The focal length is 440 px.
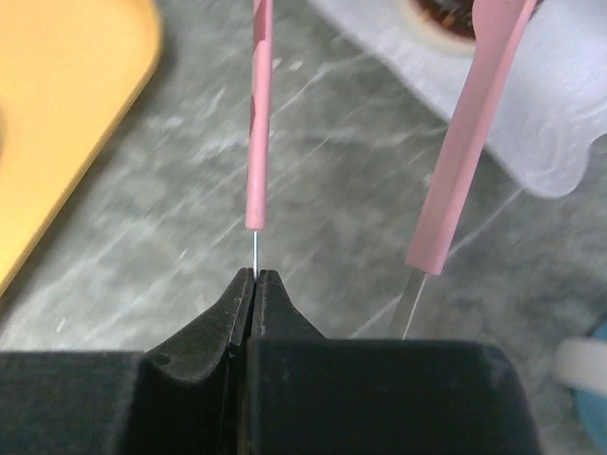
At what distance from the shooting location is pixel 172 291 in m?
0.200

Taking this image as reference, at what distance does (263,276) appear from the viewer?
135 mm

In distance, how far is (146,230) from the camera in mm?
201

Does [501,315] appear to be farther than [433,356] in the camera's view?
Yes

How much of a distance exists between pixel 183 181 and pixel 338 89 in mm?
87

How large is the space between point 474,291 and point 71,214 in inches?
7.63

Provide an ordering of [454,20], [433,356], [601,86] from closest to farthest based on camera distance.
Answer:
[433,356] → [454,20] → [601,86]

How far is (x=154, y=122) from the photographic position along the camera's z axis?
20.5 cm

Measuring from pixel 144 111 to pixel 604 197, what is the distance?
22.9 cm

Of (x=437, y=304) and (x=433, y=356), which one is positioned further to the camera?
(x=437, y=304)

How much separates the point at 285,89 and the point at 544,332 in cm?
17.1

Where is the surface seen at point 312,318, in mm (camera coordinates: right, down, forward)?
(4, 42, 206)

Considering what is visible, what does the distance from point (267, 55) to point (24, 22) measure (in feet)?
0.482

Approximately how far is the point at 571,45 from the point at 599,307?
0.421 ft

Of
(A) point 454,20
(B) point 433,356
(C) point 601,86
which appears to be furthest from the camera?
(C) point 601,86

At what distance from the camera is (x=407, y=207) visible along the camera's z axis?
215 millimetres

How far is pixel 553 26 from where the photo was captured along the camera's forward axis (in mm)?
218

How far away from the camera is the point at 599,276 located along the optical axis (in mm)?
222

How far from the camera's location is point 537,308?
0.218m

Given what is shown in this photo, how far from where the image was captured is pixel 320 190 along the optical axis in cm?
21.1

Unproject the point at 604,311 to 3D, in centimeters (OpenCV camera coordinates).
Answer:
(14.5, 4.1, 22.1)

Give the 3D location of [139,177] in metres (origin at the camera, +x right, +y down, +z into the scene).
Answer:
(-0.078, -0.023, 0.202)

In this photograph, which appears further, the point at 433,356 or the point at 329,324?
the point at 329,324
